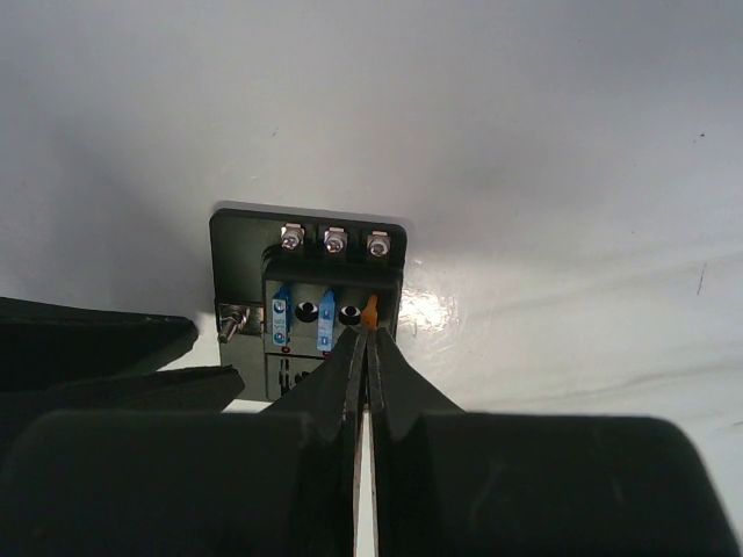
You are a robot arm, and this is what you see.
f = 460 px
Query: Measure how far the orange fuse is from the gripper's fingertips.
Result: About 12 millimeters.
Query: Which way should the end effector shift to line up with the fuse box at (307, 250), left or right?
Result: Left.
Query: What distance along the pointing axis separates the jaws from the fuse box?
Result: About 33 millimeters.
